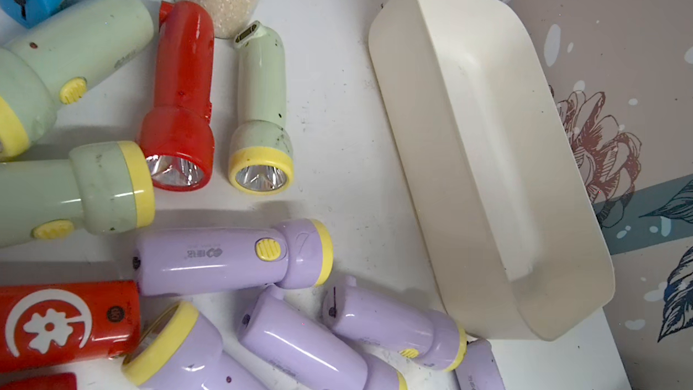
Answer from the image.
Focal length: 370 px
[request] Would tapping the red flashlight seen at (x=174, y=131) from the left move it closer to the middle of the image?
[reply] yes
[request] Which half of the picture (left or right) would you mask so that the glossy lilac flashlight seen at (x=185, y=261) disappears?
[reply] left
